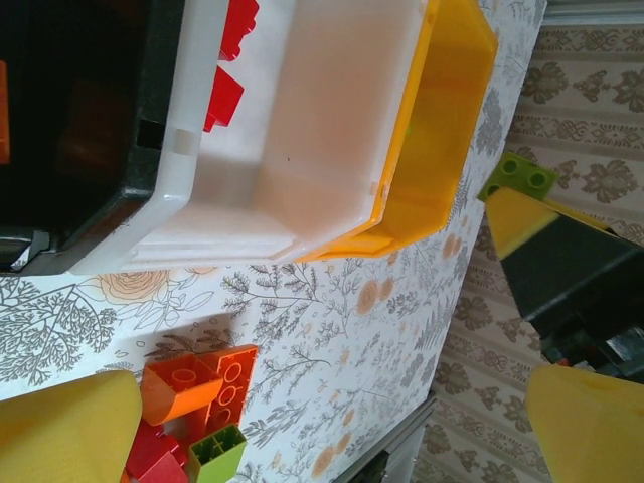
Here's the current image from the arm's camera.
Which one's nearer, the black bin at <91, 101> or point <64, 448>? Point <64, 448>
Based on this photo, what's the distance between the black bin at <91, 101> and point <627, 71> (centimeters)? 74.8 cm
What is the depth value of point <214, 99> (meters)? 0.163 m
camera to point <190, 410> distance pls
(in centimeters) 21.9 cm
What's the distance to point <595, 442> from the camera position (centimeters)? 7.1 cm
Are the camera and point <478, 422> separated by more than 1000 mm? No
